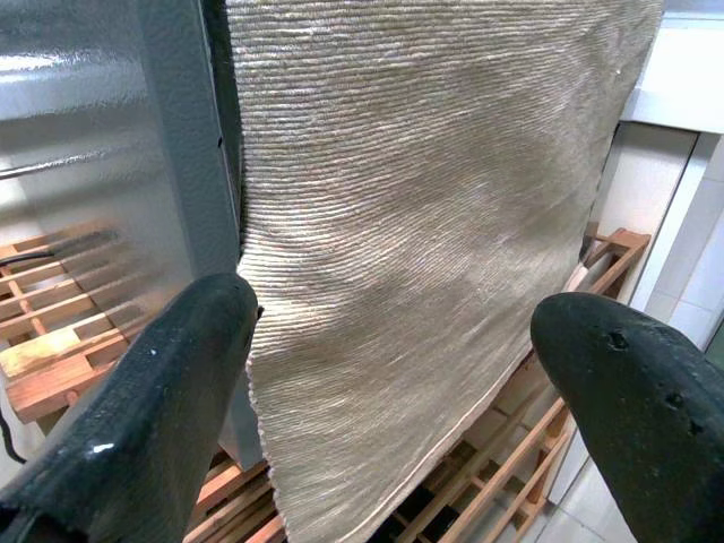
What depth would a depth sensor at the camera report for the surface at <306, 354>, in cm? Round it. Tell me briefly.
Answer: The depth at the surface at <306, 354> is 16 centimeters.
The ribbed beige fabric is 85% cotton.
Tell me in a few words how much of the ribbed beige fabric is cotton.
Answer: 85%
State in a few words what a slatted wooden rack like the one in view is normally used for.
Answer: Holding or storing things
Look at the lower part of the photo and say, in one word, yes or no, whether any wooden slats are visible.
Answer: Yes
Which one is less deep in the scene, the cloth @ <430, 203> or the surface at <500, 372>? Answer in a sentence.
Answer: In this photo, of the cloth @ <430, 203> and the surface at <500, 372>, the one closer to the camera is the cloth @ <430, 203>.
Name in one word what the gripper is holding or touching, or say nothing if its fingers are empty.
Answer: Nothing
